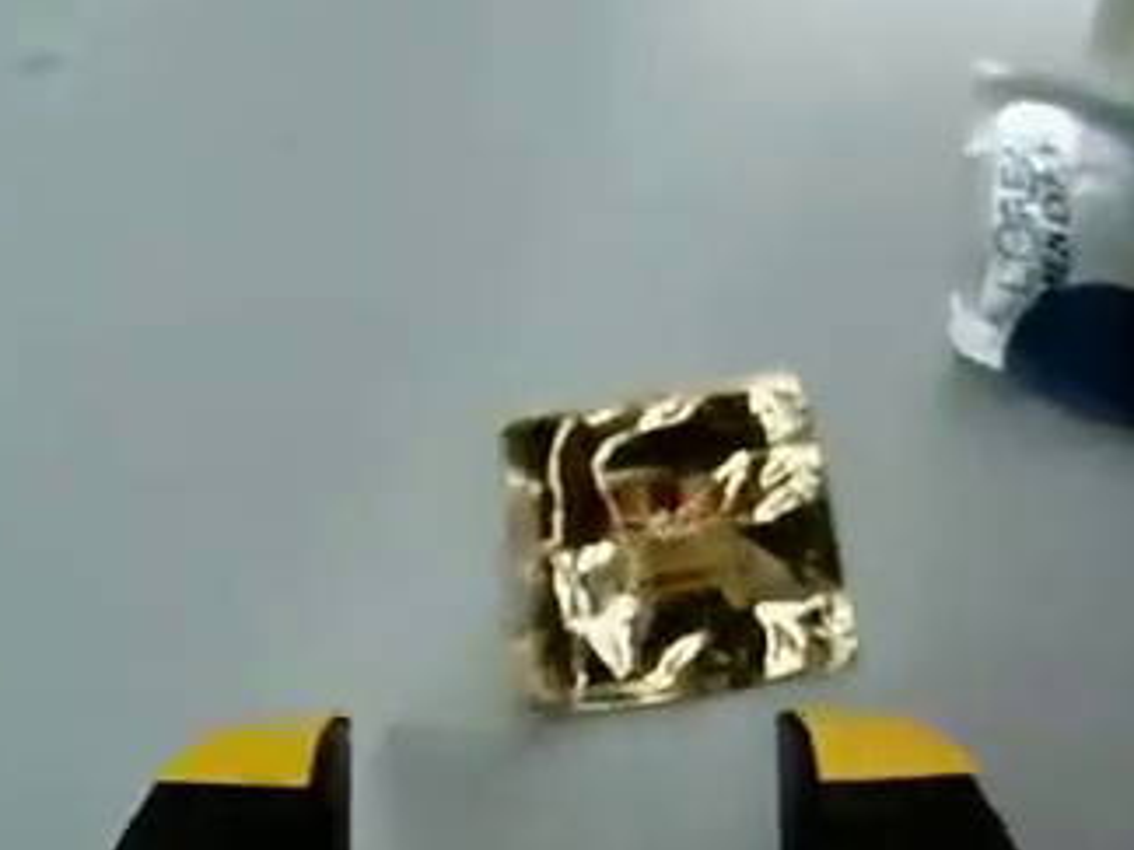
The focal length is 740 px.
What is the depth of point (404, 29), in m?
0.231
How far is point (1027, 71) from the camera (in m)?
0.182
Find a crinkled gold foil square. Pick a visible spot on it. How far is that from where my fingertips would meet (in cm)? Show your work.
Where the fingertips would meet: pixel (523, 689), depth ≈ 12.4 cm
Crinkled gold foil square: pixel (680, 575), depth ≈ 13.7 cm
Ahead = object depth - fingertip depth = 13.7 - 12.4 = 1.3 cm
Right of the fingertips ≈ 3.0 cm
Down from the fingertips ≈ -1.8 cm
Straight-line distance = √(ahead² + right² + down²) = √(1.3² + 3.0² + (-1.8)²) = 3.7 cm
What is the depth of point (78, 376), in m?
0.186
